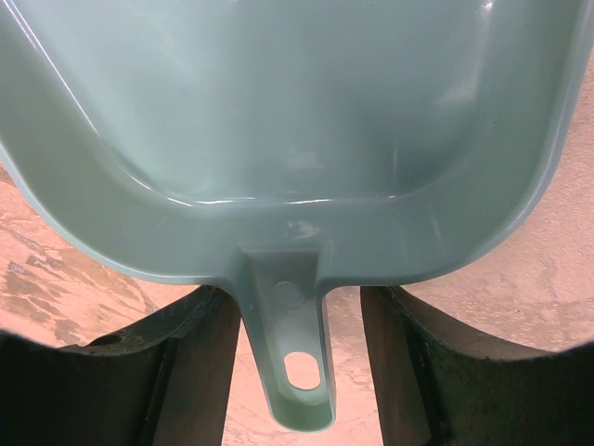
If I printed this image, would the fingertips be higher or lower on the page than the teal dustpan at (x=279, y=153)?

Lower

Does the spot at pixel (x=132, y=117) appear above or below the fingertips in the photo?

Above

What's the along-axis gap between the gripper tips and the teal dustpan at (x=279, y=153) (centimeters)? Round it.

About 1 centimeter

